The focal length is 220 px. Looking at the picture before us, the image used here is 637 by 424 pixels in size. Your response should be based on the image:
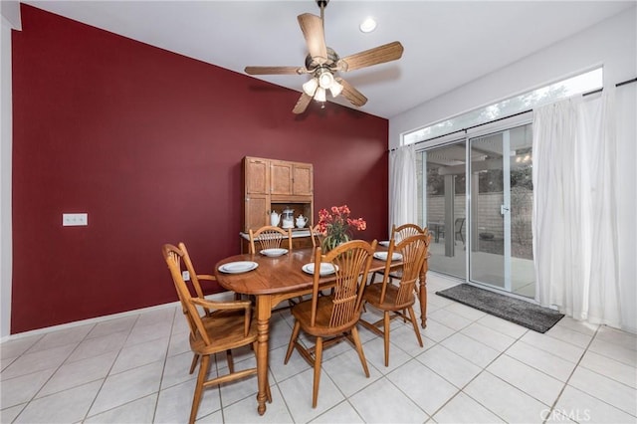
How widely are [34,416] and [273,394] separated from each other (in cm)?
139

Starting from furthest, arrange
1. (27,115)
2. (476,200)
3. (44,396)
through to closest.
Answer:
(476,200), (27,115), (44,396)

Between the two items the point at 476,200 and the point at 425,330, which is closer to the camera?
the point at 425,330

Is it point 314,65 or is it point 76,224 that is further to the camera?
point 76,224

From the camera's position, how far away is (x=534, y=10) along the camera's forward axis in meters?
2.11

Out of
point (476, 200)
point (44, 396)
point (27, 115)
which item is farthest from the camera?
point (476, 200)

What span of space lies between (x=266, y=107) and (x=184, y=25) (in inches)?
49.0

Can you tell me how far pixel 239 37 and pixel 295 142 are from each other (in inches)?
58.3

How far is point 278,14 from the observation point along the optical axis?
213cm

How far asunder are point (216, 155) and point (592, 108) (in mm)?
4264

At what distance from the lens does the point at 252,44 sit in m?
2.55

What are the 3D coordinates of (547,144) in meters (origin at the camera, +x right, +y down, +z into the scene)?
(2.60, -0.76, 2.49)

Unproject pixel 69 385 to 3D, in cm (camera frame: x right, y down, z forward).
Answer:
(-172, 120, 152)

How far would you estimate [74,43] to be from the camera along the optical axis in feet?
7.41

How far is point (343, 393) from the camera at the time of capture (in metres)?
1.46

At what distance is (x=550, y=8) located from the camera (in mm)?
2086

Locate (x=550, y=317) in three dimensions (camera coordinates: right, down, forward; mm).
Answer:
(2514, 1136, 2385)

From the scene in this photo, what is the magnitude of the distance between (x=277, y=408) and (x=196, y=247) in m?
2.15

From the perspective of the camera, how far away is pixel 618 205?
7.07 feet

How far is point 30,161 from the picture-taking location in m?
2.10

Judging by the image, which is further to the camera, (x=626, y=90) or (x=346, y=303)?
(x=626, y=90)

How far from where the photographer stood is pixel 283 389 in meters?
1.49

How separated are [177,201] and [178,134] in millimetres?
828
